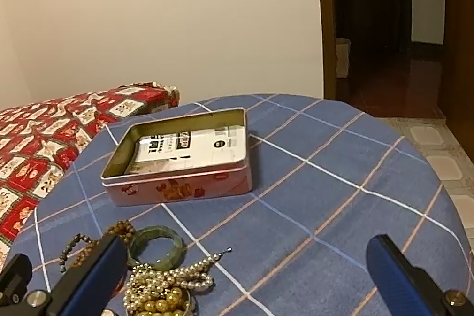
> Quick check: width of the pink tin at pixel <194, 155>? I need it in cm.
21.2cm
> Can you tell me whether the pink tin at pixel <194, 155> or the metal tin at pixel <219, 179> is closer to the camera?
the metal tin
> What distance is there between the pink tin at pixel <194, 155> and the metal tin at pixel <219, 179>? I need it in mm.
116mm
